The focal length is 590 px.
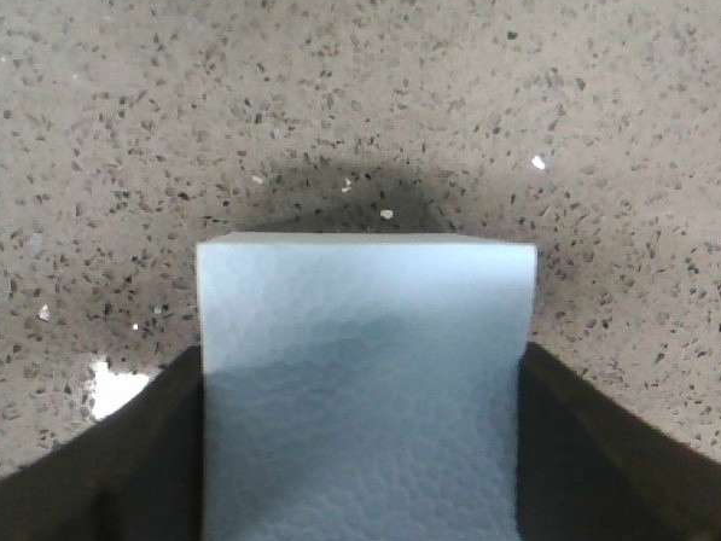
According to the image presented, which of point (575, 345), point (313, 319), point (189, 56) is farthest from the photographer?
point (575, 345)

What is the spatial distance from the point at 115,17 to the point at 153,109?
2.5cm

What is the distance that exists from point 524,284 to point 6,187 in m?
0.13

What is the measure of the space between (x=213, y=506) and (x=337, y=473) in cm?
2.1

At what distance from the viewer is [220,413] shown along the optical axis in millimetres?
101

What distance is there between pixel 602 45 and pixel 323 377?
0.431 ft

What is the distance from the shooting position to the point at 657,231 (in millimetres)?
176

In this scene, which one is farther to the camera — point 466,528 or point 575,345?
point 575,345

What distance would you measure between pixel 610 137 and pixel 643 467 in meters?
0.12

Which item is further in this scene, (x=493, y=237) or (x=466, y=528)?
(x=493, y=237)

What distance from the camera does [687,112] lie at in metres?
0.17

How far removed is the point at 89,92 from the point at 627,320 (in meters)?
0.16

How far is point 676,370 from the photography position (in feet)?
0.59

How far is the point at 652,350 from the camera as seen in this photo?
17.9cm

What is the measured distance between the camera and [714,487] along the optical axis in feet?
0.23

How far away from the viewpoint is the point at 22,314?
0.15 metres

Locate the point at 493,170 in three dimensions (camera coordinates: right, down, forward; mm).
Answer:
(38, -28, 168)

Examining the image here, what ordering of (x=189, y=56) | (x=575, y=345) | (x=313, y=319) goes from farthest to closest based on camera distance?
(x=575, y=345) → (x=189, y=56) → (x=313, y=319)

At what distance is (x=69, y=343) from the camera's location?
0.16 metres

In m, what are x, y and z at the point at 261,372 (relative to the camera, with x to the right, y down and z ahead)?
(-0.017, 0.017, 0.101)

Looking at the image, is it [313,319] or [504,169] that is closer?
[313,319]

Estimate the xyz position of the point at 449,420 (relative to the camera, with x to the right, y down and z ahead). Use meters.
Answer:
(0.016, 0.026, 0.106)

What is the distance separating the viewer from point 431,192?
6.55 inches
